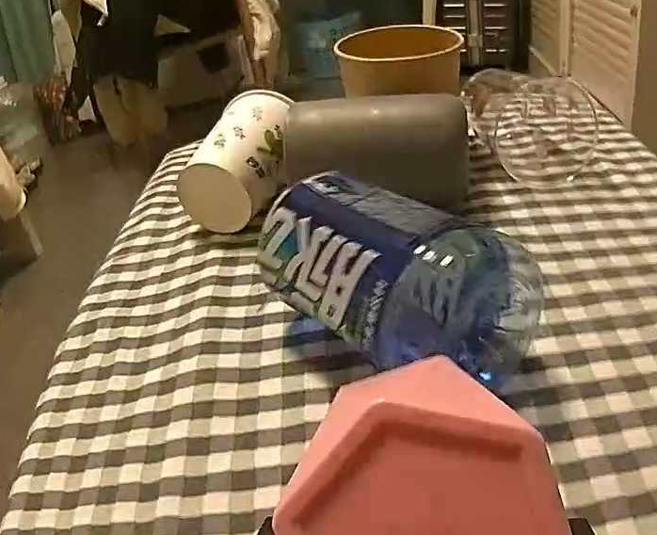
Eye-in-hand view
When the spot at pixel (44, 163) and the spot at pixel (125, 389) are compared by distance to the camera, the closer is the spot at pixel (125, 389).
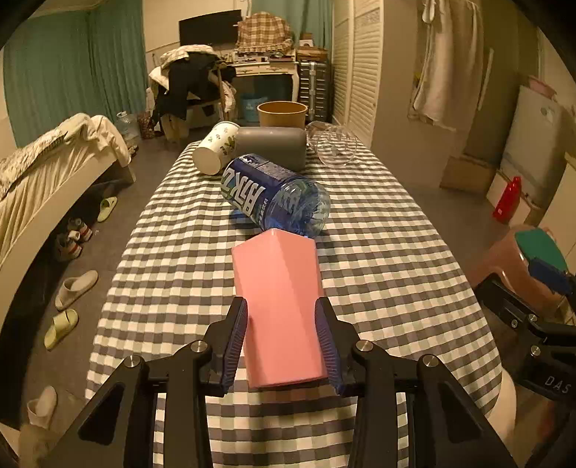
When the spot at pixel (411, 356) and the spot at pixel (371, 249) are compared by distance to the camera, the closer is the spot at pixel (411, 356).
